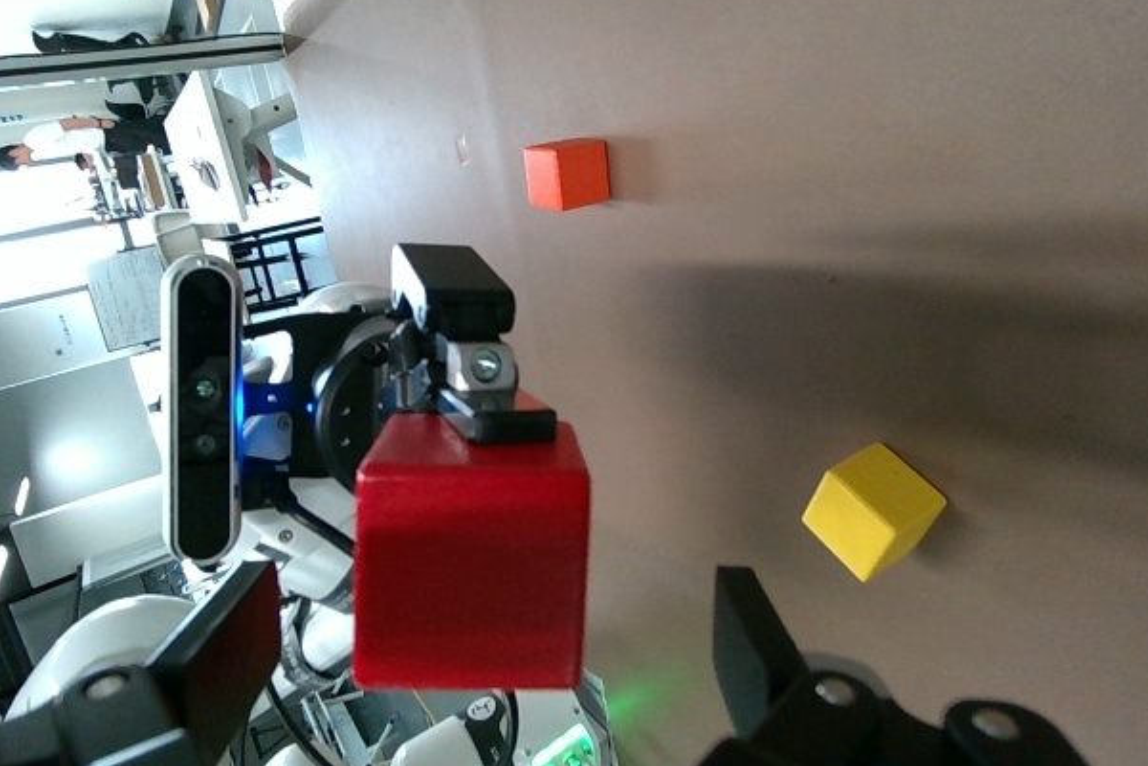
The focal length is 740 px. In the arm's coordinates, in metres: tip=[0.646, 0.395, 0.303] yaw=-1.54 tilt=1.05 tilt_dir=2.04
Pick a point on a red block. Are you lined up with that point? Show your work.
Red block: pixel (469, 567)
Going straight down, the gripper lands at: (585, 543)
Offset right in the image: about -0.014 m
Offset up in the image: about -0.008 m
Image right, in the arm's axes = (cos(yaw), sin(yaw)) = (cos(-1.54), sin(-1.54)) = (0.031, -1.000)
Image up, in the arm's axes = (-sin(yaw), cos(yaw)) = (1.000, 0.031)
Move = offset right * image right + offset up * image up = -0.014 * (0.031, -1.000) + (-0.008) * (1.000, 0.031) = (-0.008, 0.014) m
Target = tip + move = (0.646, 0.395) + (-0.008, 0.014) = (0.638, 0.409) m
Distance to move = sqrt((-0.008)^2 + 0.014^2) = 0.016 m
Lined up (within 0.02 m)? 0.016 < 0.02, so yes
